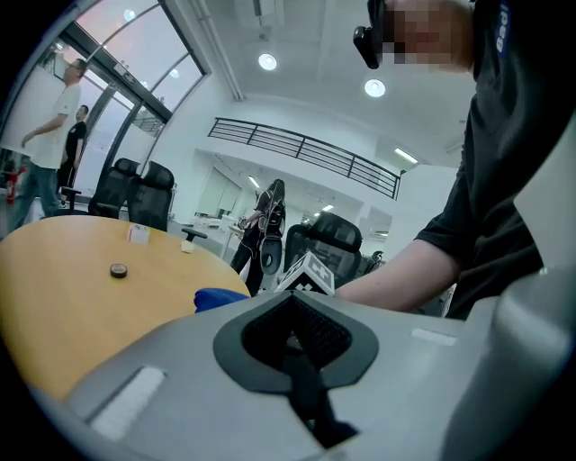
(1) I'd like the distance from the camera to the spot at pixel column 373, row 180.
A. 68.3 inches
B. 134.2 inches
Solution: B
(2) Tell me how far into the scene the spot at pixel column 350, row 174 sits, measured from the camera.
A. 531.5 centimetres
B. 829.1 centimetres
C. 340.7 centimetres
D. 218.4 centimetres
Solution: C
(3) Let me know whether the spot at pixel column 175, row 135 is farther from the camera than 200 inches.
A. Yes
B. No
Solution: B
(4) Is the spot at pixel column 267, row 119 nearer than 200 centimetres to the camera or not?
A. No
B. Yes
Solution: A
